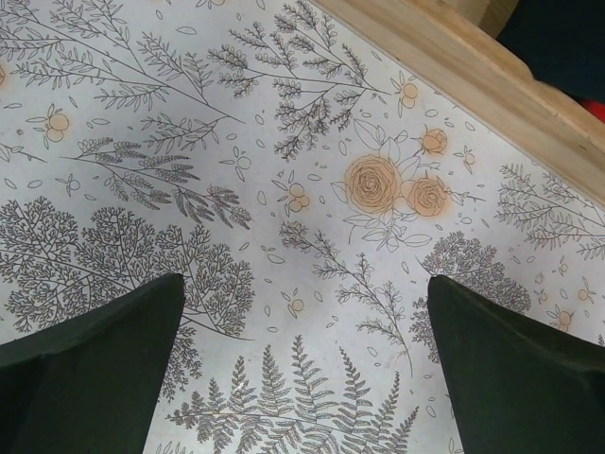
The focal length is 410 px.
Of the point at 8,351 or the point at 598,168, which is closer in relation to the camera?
the point at 8,351

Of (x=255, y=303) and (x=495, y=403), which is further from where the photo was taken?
(x=255, y=303)

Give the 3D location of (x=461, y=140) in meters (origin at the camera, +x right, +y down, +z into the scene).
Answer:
(0.113, -0.061, 0.284)

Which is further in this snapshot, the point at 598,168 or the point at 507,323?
the point at 598,168

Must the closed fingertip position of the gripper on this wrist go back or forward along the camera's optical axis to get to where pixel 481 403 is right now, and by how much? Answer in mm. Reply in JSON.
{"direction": "back", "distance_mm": 48}

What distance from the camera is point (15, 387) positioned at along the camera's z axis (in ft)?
0.216

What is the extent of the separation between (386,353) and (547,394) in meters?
0.199

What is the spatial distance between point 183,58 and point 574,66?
23.0 cm

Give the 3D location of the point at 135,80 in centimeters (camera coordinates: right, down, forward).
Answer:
(-9.8, -8.6, 24.2)

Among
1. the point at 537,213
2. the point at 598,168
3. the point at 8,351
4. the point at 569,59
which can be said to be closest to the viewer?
the point at 8,351

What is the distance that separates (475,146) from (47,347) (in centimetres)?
28.1

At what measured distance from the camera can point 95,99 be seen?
0.237 m

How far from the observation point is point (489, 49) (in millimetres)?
232

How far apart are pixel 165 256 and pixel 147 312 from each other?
0.417 feet

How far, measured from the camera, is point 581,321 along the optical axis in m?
0.297

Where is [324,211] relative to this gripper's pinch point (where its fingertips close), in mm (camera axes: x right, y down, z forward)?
(13, -31, 112)

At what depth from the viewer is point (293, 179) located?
0.847 feet

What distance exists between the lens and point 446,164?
11.04 inches

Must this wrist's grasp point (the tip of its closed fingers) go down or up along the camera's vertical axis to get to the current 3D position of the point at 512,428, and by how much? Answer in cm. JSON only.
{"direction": "down", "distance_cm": 2.3}

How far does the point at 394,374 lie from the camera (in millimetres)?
265

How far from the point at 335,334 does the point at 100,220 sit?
0.156 m

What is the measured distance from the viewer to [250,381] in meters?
0.246

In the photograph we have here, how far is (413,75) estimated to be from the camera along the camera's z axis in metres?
0.278

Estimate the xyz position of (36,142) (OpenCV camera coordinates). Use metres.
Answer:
(-0.149, -0.047, 0.230)

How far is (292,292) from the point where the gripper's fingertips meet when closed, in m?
0.107

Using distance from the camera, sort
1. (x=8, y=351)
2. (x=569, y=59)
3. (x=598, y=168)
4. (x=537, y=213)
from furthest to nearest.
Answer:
(x=537, y=213) > (x=598, y=168) > (x=569, y=59) > (x=8, y=351)

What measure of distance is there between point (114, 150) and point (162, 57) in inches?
2.49
